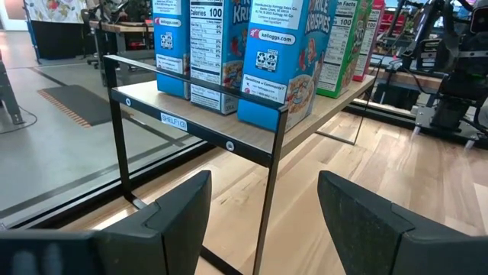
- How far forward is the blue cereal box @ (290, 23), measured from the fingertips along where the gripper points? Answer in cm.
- Around 7.1 centimeters
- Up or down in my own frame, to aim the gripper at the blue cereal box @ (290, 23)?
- Up
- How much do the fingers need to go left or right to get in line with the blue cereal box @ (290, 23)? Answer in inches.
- Right: 0.7 inches
